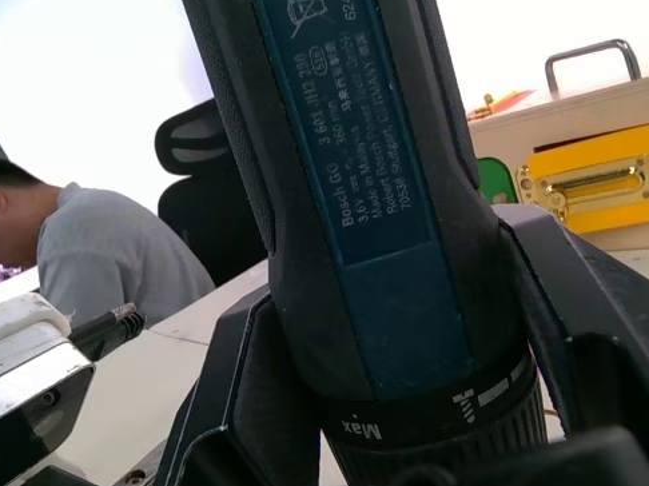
### The point at (96, 347): less than 9 inches from camera? Yes or no?
Yes

### The point at (470, 385): less than 1 inch from camera? Yes or no?
No

### The point at (297, 75): less than 4 inches from camera? Yes or no?
Yes

### The point at (337, 30): less than 1 inch from camera? Yes or no?
No

### The point at (242, 38): less than 1.1 inches from camera? Yes or no?
No

### The point at (598, 122): less than 36 inches from camera? Yes or no?
Yes

### Please report the distance between the lens and the point at (645, 183). Measure in inches.
About 14.7 inches

